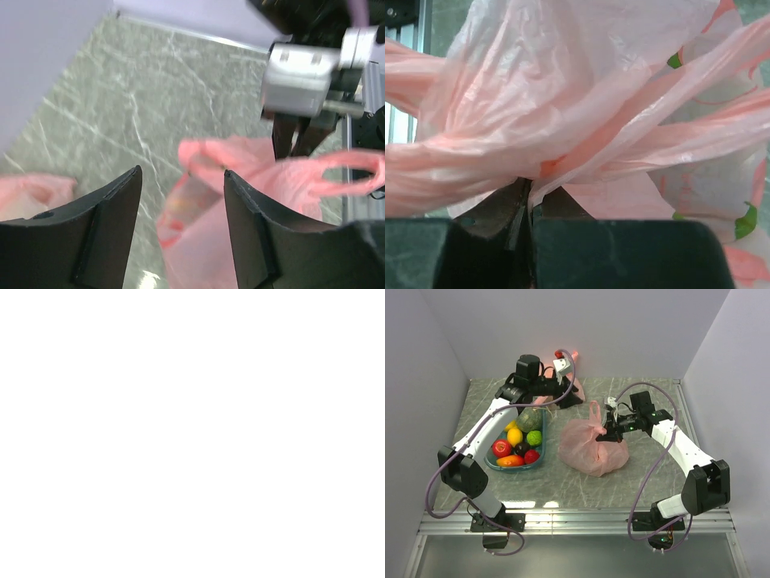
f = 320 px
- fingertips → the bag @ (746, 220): 15 cm
